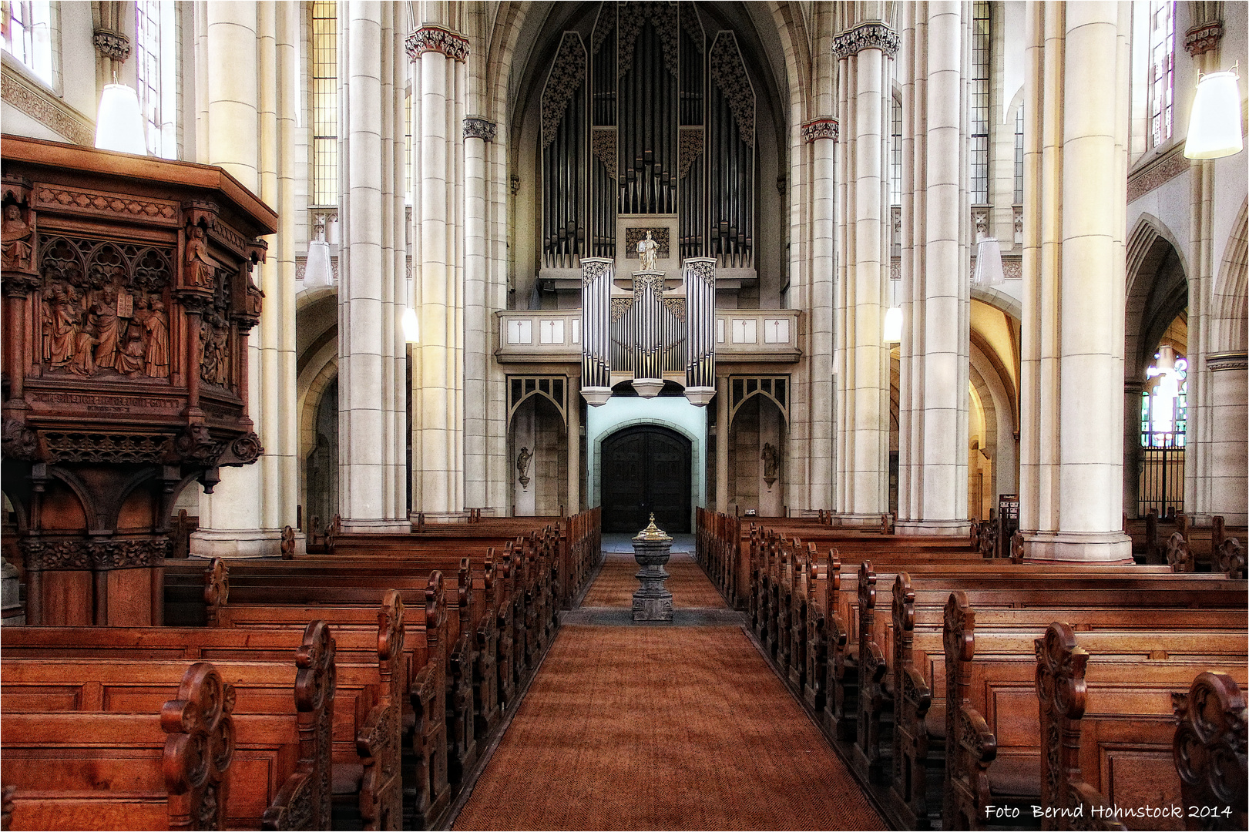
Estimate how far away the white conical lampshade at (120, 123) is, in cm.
457.8
